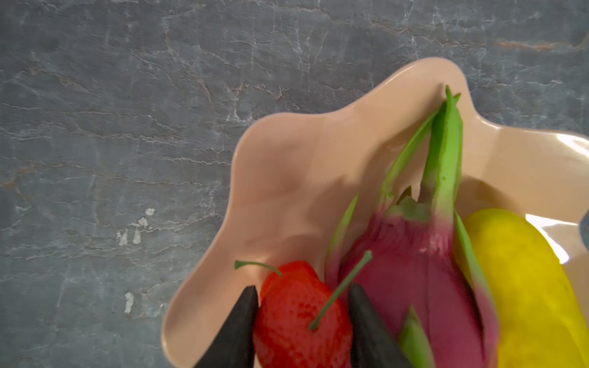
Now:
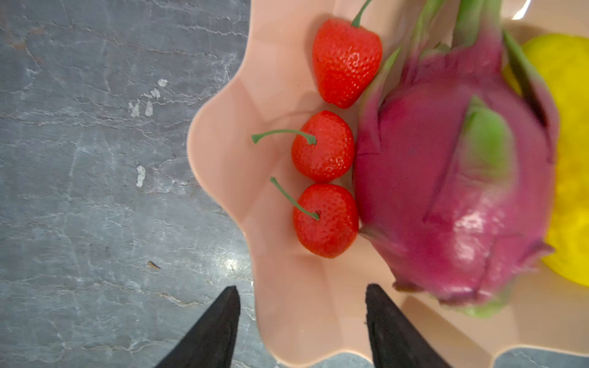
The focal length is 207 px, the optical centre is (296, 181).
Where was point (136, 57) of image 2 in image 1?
[124, 189]
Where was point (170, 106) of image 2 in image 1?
[157, 233]
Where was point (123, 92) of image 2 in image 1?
[111, 223]
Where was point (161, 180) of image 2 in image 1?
[149, 305]
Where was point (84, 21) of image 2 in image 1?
[73, 159]
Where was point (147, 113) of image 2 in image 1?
[135, 241]
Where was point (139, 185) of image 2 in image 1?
[127, 311]
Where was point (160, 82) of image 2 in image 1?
[147, 211]
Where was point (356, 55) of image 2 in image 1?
moved
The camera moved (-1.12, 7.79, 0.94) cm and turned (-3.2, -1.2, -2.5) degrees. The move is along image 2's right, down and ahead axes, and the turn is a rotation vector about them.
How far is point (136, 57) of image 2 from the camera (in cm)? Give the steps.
In image 1: (124, 189)
Lens distortion: small, but non-square pixels can throw off triangulation
Depth ~ 15.4 cm
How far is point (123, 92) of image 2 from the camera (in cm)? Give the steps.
In image 1: (111, 223)
Lens distortion: small, but non-square pixels can throw off triangulation
Depth ~ 15.6 cm
